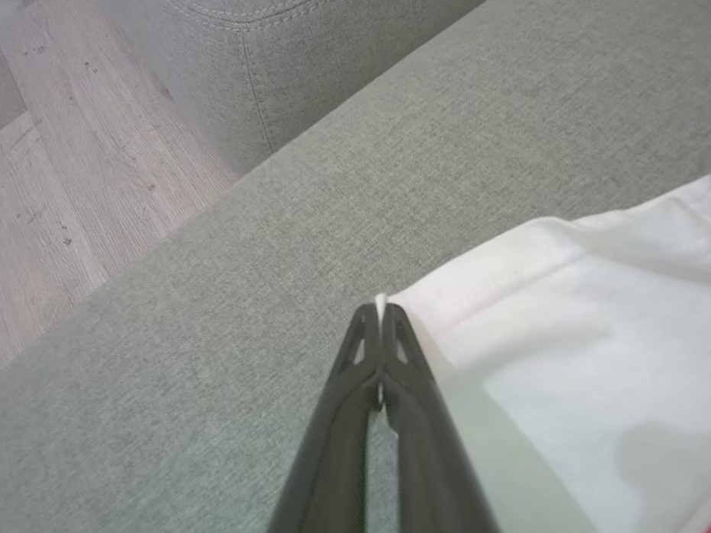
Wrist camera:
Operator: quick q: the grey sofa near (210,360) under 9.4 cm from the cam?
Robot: No.
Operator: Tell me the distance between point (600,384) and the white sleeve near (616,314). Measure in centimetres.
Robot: 2.3 cm.
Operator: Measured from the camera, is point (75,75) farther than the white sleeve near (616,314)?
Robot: Yes.
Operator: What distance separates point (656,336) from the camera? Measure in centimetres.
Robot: 10.5 cm.
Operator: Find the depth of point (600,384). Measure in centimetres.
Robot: 10.4 cm.
